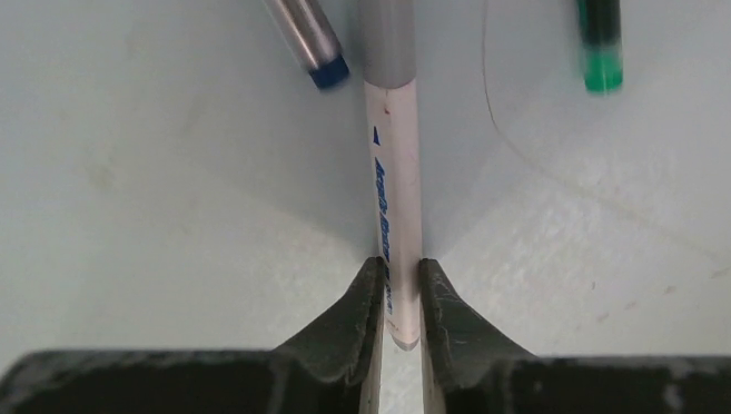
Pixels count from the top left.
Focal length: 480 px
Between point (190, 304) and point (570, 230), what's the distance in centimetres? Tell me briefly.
12.6 centimetres
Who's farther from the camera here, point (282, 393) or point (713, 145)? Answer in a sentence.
The more distant is point (713, 145).
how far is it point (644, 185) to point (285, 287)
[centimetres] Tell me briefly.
About 11.9 centimetres, straight-line.
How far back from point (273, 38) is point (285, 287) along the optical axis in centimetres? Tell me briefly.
Approximately 4.3 centimetres.
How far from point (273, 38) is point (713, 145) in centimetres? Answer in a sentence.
That's roughly 13.1 centimetres.
